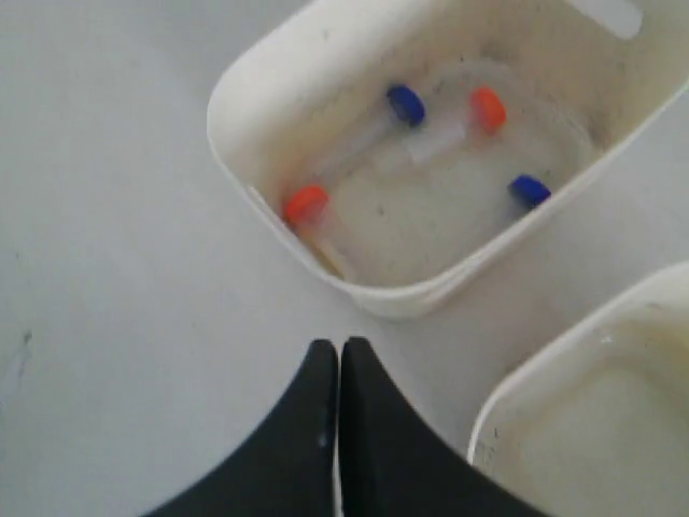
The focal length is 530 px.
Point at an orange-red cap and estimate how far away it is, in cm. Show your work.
Position in the image: (489, 108)
Opposite edges: (477, 90), (500, 128)
Apparent size = √((500 - 477)² + (128 - 90)²) = 44 px
Actual size ≈ 3.8 cm
Depth = focal length · actual size / apparent size = 530 · 3.8 / 44 = 45.8 cm
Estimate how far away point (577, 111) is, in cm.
40.5
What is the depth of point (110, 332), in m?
0.419
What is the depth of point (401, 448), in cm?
7.5
